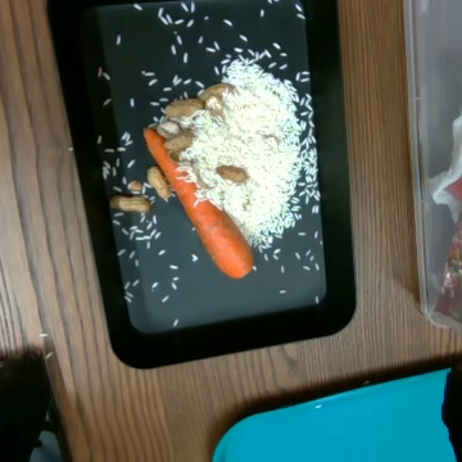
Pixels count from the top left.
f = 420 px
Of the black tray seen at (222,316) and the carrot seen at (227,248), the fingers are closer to the carrot.
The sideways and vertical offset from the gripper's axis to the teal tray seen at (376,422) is 5 in right and 10 in down.
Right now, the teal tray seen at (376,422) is 14 in from the gripper tips.
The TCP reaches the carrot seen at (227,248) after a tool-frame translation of 1 in left, 3 in down and 8 in forward.
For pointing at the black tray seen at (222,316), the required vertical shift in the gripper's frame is down.
